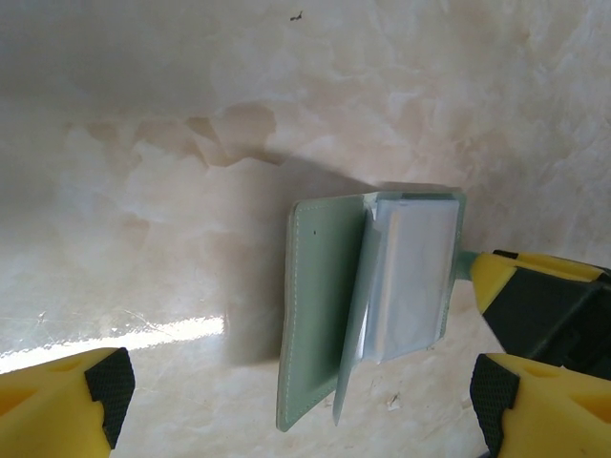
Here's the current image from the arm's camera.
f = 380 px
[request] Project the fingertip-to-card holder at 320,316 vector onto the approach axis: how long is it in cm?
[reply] Approximately 7.2 centimeters.
